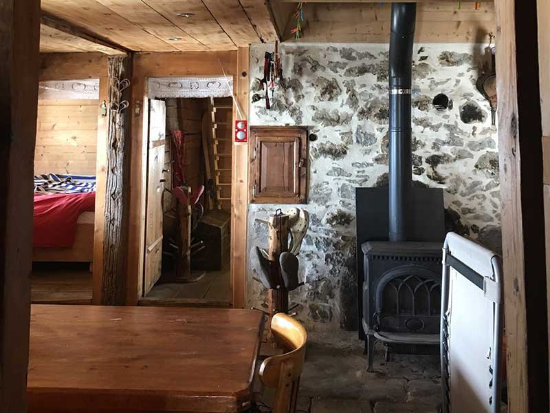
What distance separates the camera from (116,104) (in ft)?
12.2

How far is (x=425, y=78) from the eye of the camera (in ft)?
11.5

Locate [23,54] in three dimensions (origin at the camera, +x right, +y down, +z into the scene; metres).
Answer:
(-0.43, -0.26, 0.73)

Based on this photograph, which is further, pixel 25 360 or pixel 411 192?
pixel 411 192

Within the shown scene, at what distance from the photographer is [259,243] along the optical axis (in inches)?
141

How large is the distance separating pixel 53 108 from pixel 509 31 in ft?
21.1

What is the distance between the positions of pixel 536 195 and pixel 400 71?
2.55m

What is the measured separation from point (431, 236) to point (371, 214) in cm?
49

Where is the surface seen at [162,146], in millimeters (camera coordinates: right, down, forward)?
(-1165, -616, 4422)

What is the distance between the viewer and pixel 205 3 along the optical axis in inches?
103

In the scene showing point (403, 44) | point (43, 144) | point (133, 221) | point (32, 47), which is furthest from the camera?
point (43, 144)

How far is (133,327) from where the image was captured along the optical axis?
1.72 m

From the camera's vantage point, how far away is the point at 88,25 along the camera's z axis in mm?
3020

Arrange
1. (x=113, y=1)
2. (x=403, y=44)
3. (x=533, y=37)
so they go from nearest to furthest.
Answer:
(x=533, y=37)
(x=113, y=1)
(x=403, y=44)

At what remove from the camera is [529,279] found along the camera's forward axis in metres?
0.89

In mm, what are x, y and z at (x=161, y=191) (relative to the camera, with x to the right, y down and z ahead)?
(-1178, -153, 4418)

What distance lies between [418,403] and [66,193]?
4160mm

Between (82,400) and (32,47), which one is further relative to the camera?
(82,400)

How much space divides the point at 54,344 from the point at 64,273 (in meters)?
3.56

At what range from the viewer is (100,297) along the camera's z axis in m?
3.69

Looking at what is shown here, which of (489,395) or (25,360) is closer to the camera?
(25,360)

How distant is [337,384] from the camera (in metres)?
2.74

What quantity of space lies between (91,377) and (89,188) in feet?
14.3
